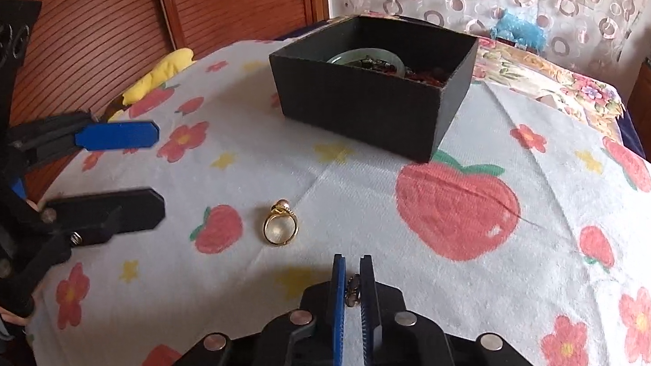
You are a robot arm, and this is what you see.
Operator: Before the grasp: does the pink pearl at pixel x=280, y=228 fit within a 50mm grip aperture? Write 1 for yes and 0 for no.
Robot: 1
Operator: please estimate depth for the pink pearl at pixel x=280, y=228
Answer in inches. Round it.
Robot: 6
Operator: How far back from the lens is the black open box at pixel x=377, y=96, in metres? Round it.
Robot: 0.15
